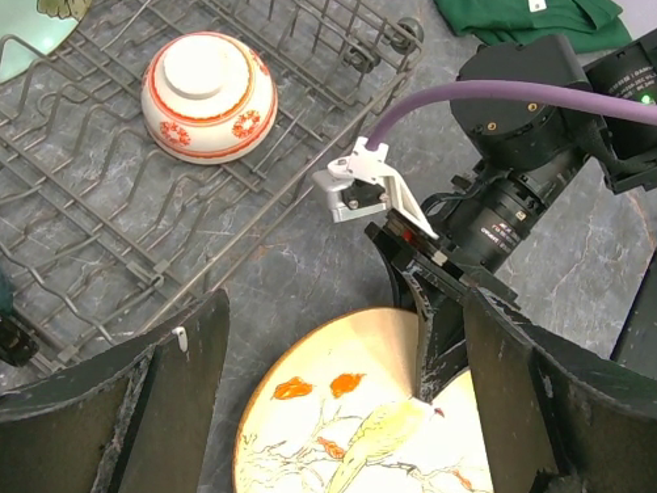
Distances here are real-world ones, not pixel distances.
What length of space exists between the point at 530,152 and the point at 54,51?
40.6 centimetres

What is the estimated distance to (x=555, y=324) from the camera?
461 millimetres

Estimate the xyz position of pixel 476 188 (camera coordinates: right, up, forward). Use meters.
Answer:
(0.097, 0.038, 0.333)

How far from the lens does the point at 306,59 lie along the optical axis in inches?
20.65

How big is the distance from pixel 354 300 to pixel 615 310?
266 mm

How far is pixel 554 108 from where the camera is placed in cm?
27.9

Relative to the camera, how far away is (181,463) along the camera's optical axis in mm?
111

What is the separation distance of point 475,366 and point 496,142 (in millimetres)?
186

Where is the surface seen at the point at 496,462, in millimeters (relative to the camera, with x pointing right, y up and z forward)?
(38, -49, 116)

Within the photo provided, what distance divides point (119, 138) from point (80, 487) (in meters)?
0.41

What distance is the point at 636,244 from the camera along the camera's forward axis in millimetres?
531

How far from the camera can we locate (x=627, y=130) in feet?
0.94

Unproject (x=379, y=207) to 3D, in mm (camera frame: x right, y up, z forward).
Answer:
(31, 23, 309)

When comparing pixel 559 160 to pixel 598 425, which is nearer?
pixel 598 425

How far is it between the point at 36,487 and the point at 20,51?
1.508ft

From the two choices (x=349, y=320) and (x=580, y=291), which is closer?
(x=349, y=320)

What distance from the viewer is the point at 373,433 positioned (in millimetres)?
369

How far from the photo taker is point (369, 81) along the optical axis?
0.54 meters

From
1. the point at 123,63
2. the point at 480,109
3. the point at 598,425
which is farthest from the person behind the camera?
the point at 123,63

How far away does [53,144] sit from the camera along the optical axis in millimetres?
417

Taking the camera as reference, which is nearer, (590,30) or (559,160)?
(559,160)

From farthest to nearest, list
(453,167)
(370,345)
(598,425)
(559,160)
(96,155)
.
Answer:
(453,167)
(96,155)
(370,345)
(559,160)
(598,425)

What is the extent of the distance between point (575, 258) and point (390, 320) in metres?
0.24
